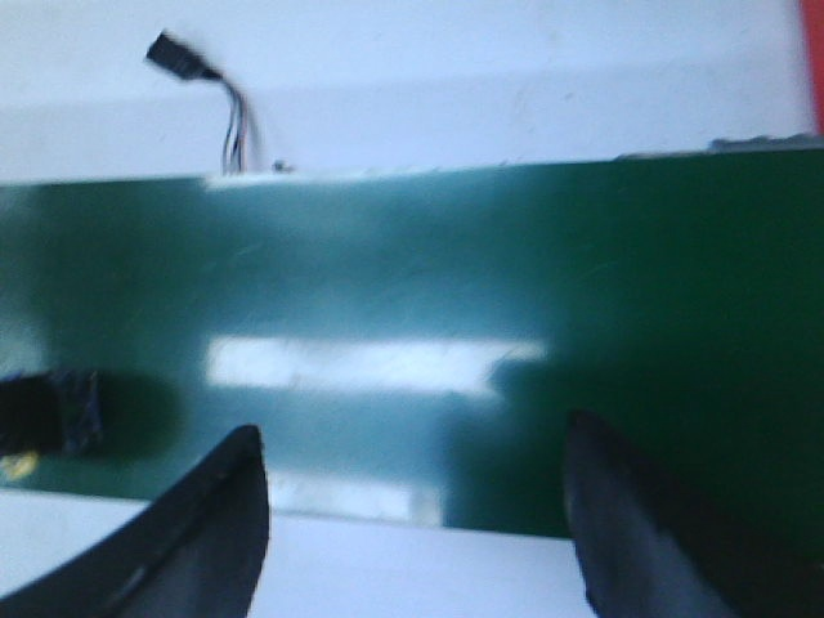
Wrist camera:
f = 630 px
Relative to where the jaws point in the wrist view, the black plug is 0.07 meters up.
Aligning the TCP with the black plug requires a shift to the left.
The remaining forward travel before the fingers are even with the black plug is 0.28 meters.
